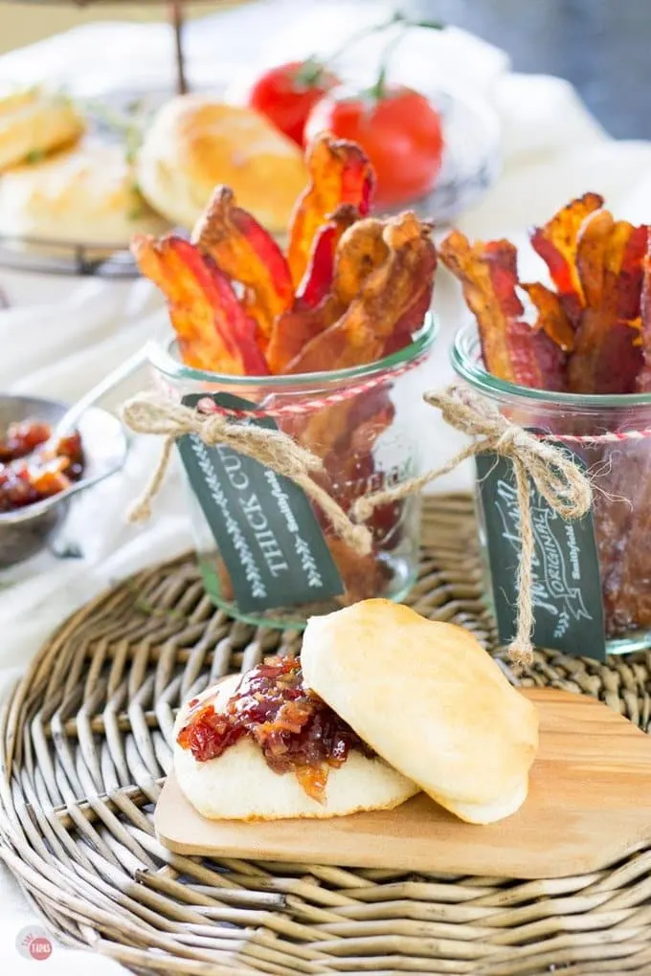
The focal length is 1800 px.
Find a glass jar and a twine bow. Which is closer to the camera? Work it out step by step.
Glass jar: at (346, 453), depth: about 68.7 cm
Twine bow: at (527, 467), depth: about 62.4 cm
Depths: 62.4 < 68.7
Answer: twine bow
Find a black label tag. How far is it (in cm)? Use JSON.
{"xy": [258, 522], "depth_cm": 69.3}
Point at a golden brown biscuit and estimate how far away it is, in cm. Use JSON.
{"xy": [426, 704], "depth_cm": 58.9}
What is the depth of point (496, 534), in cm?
67.0
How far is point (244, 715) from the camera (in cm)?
61.8
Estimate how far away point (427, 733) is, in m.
0.585
